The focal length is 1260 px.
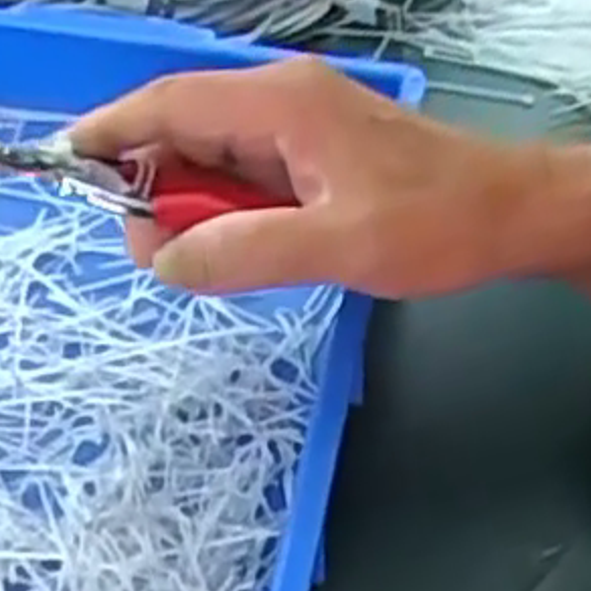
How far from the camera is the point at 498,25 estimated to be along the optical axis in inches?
24.77

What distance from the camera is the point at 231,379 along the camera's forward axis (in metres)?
0.46

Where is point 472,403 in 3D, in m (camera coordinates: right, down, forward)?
(0.076, 0.046, 0.534)

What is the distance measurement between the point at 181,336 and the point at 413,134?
0.426ft

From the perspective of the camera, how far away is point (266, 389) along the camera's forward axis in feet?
1.52

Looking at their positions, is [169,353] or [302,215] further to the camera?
[169,353]

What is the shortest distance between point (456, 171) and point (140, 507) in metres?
0.15

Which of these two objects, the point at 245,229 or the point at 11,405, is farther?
the point at 11,405

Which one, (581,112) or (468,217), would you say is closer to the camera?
(468,217)

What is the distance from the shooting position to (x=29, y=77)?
0.58m

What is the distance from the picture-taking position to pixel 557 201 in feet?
1.32

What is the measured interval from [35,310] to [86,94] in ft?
0.43

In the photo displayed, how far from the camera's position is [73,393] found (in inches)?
18.02

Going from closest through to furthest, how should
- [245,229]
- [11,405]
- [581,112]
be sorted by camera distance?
[245,229]
[11,405]
[581,112]

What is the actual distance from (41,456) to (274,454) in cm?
8.0

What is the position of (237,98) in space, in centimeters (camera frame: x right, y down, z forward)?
(-1.8, -6.2, 40.0)

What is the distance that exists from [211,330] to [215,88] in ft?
0.36

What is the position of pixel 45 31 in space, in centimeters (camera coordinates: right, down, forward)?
(-10.9, -11.6, 57.2)

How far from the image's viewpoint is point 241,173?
449 millimetres

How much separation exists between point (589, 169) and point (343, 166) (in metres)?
0.09

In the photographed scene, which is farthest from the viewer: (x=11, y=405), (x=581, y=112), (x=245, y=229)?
(x=581, y=112)

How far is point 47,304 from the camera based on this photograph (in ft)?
1.63

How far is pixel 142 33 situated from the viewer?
22.46 inches
